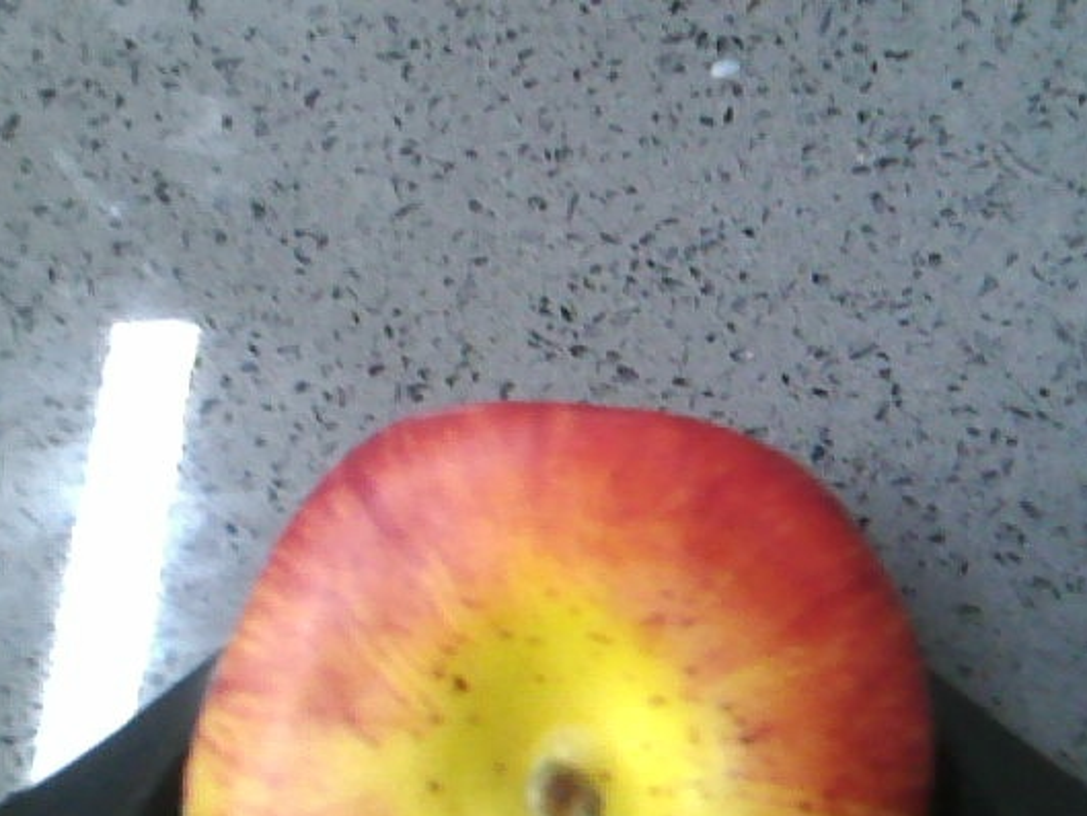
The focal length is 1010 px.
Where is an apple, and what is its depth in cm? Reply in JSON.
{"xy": [564, 720], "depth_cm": 8.1}
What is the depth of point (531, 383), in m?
0.155
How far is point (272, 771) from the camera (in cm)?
8.3
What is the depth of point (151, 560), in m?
0.151
